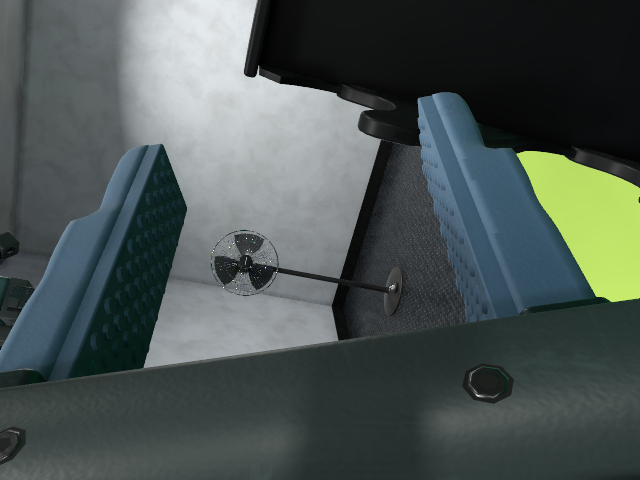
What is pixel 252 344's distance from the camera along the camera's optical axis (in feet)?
14.630

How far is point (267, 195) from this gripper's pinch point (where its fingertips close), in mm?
4681

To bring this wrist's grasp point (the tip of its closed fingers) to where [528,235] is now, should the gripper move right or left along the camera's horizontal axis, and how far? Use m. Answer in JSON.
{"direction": "right", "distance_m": 0.038}

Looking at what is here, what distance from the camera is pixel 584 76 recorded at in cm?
27.9

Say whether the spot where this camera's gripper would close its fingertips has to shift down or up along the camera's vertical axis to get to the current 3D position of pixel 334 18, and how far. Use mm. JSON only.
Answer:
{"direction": "up", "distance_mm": 80}

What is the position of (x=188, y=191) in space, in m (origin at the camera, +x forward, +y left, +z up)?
(4.734, 1.018, 0.375)

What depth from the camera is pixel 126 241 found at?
11.8 centimetres

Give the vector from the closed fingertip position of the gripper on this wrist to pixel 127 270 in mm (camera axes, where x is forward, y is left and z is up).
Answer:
(-36, 30, -27)

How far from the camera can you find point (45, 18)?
13.583ft

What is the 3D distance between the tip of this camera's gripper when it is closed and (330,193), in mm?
4704

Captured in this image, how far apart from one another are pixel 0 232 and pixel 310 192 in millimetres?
2298

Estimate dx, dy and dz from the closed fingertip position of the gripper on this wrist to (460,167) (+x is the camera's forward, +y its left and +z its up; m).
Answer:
(-0.036, -0.032, -0.007)

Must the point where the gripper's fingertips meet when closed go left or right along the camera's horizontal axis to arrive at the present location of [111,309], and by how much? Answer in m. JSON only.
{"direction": "left", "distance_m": 0.030}

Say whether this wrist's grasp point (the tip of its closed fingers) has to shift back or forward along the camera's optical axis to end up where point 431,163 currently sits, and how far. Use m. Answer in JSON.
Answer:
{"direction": "back", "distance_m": 0.024}

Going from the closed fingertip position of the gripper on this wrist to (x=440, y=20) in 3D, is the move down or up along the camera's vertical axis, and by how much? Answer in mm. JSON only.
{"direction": "up", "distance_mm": 78}

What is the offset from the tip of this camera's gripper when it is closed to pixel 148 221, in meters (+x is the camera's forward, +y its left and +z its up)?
(-0.022, 0.030, -0.017)

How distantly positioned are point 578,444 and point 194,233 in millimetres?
4938

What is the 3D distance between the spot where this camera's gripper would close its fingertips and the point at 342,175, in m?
4.665

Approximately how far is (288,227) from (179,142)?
3.530 ft

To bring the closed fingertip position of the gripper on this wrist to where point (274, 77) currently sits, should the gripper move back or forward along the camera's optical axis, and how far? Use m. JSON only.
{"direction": "forward", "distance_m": 0.122}
